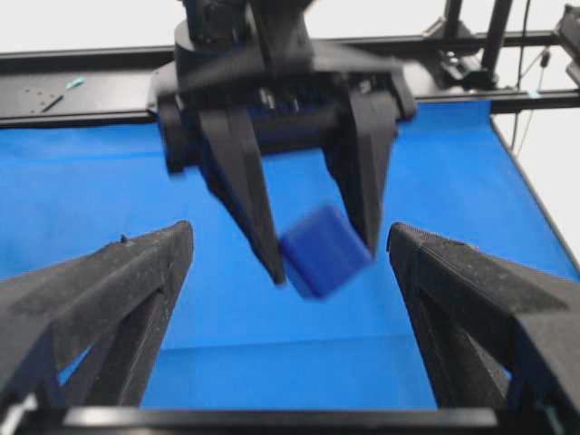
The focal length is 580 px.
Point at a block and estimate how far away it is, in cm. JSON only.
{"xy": [324, 253], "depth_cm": 21.6}
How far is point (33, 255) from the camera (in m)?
0.550
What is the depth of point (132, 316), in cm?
13.9
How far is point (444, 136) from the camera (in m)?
0.682
